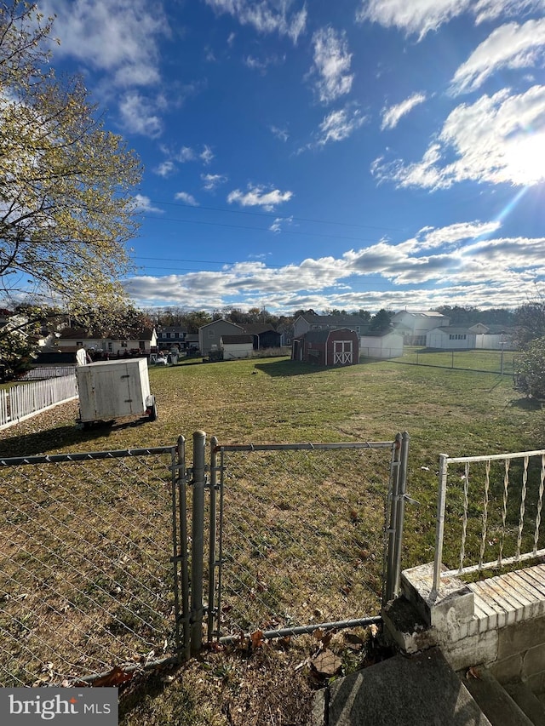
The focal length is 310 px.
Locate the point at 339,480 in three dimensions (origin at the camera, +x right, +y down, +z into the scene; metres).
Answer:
(1.15, 2.02, 5.34)

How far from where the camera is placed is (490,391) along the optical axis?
1392cm

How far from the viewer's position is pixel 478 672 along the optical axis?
2178 mm

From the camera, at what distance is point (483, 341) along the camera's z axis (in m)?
52.8

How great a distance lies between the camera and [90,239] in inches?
277

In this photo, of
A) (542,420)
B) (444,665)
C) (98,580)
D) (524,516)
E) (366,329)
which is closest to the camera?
(444,665)

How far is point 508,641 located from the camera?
7.55ft

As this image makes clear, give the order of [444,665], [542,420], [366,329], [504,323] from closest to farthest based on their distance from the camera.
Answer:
[444,665] → [542,420] → [366,329] → [504,323]

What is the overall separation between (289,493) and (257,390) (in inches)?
425

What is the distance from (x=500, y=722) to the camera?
1.93m

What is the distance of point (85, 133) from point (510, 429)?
12528 mm

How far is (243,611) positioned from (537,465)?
6.11 meters

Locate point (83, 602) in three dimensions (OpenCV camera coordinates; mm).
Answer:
(-1785, 2255, 2926)

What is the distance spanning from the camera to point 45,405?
12.8m

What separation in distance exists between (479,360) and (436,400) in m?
22.4

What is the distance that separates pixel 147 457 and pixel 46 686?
15.8 feet

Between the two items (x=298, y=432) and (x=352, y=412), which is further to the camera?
(x=352, y=412)

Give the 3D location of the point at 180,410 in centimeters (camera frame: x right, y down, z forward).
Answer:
(-344, 179, 1166)

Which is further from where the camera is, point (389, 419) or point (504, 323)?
point (504, 323)

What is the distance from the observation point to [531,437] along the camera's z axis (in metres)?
7.48

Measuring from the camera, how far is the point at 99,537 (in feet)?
13.0

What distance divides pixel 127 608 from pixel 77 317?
707 centimetres

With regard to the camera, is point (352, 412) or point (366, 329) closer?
point (352, 412)
